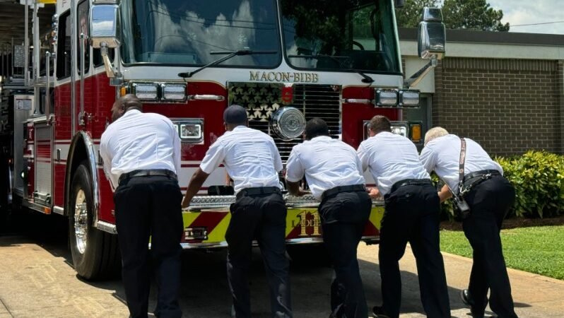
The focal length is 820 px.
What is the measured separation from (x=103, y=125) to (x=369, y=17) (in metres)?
2.72

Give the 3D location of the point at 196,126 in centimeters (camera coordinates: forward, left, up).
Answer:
(689, 72, 27)

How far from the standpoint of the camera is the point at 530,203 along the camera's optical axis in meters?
12.7

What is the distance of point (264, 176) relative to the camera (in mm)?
6090

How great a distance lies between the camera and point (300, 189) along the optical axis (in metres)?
6.70

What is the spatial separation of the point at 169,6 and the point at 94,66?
1093mm

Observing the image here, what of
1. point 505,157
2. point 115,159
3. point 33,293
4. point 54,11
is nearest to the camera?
point 115,159

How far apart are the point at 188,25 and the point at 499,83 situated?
34.7 ft

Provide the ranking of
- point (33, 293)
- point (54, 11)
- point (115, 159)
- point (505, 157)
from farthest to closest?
1. point (505, 157)
2. point (54, 11)
3. point (33, 293)
4. point (115, 159)

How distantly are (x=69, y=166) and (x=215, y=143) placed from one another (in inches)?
95.4

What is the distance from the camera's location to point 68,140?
8305 millimetres

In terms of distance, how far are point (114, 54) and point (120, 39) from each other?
404mm

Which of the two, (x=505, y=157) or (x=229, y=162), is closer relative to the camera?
(x=229, y=162)

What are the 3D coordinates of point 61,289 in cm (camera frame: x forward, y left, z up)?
(766, 205, -121)

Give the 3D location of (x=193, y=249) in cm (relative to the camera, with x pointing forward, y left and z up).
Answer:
(659, 71, -72)

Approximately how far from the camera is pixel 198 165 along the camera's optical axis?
22.9 feet

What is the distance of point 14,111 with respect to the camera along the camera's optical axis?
10.3m

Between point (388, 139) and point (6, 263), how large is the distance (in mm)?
4802

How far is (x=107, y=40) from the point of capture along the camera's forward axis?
21.2 feet

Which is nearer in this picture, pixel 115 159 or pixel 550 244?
pixel 115 159

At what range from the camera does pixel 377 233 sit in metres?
7.15

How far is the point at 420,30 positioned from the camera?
7.62 metres

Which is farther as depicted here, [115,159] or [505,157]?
[505,157]
